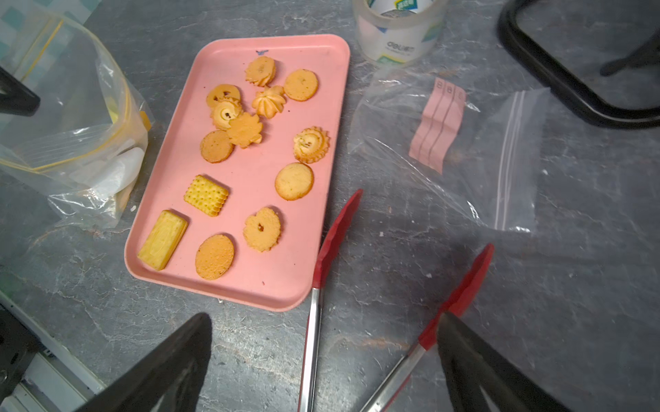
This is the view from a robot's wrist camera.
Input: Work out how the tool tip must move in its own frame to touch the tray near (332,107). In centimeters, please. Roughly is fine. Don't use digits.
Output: one centimetre to the right / six centimetres up / twenty-three centimetres forward
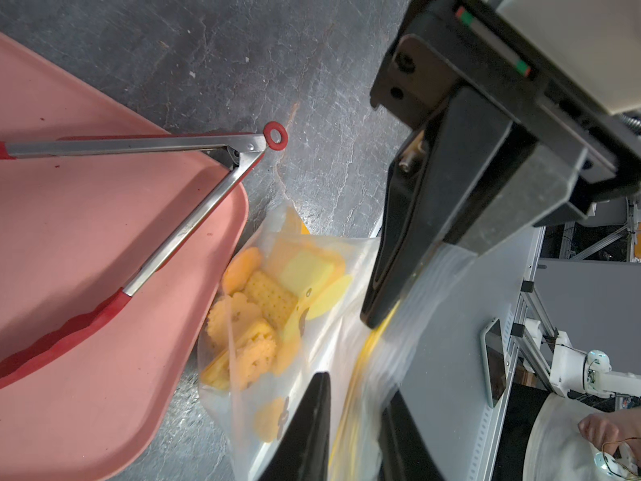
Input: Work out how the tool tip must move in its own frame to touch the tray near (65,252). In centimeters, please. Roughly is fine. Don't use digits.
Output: eighteen centimetres to the left / zero centimetres up / nine centimetres forward
